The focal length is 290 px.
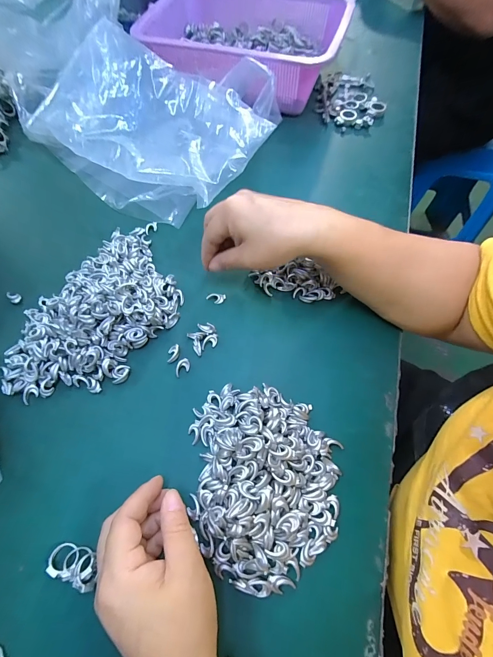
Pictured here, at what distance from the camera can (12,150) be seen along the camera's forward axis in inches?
18.44

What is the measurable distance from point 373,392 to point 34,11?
0.762 meters

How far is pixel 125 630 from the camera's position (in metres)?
0.147

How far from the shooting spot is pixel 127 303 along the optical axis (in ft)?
1.020

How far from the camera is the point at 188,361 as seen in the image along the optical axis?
0.296 meters

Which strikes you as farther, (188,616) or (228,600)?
(228,600)

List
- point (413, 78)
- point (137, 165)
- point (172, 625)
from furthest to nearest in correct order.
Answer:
1. point (413, 78)
2. point (137, 165)
3. point (172, 625)

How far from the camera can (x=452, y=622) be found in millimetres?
156

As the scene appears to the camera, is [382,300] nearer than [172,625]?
No

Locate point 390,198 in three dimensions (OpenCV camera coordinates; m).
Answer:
(0.191, -0.171, 0.426)

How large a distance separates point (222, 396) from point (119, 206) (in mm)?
304

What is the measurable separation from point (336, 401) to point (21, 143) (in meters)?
0.598

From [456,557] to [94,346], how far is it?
32.9cm

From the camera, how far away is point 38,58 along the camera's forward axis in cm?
44.9

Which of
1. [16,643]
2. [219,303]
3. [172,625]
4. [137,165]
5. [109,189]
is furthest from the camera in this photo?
[109,189]

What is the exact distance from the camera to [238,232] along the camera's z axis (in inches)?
10.61

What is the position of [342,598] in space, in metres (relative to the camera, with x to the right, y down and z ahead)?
(0.072, 0.205, 0.208)

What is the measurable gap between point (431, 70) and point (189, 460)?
0.982m

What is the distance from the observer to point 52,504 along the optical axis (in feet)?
0.759

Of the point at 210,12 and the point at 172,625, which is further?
the point at 210,12

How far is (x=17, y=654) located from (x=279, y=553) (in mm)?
200

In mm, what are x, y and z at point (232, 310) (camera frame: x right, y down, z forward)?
(-17, -18, 332)

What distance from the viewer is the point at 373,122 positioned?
1.625 ft
